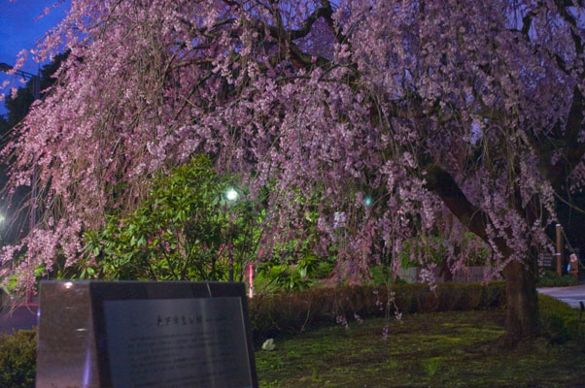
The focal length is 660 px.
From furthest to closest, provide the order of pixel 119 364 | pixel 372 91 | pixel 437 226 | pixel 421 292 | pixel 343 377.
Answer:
pixel 421 292 > pixel 437 226 > pixel 343 377 > pixel 372 91 > pixel 119 364

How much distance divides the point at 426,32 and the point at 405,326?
716cm

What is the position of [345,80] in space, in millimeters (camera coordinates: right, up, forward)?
(550, 1176, 6836)

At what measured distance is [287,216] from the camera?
6.48 metres

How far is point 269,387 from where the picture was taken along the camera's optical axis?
7043 millimetres

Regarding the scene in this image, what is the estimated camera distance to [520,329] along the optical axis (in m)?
8.77

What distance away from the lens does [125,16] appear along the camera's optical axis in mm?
7016

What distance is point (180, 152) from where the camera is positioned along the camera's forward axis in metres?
7.20

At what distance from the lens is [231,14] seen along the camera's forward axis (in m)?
7.95

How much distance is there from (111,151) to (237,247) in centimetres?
170

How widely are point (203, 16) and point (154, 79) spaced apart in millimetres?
966

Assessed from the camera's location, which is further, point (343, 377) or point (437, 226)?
point (437, 226)

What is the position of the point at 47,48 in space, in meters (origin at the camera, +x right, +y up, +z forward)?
(-2.76, 1.64, 7.41)

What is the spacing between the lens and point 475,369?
7.51 meters

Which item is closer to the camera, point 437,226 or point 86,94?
point 86,94

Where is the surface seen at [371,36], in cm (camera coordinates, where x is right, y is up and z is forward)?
(74, 147, 612)

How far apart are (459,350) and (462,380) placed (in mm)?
2013

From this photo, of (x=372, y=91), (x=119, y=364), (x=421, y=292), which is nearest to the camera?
(x=119, y=364)

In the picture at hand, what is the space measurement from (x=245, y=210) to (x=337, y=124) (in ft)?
4.69

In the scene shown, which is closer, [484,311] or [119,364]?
[119,364]

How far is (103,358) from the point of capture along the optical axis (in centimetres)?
307

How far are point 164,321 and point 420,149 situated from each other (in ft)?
19.0

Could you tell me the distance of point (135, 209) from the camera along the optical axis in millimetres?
7148
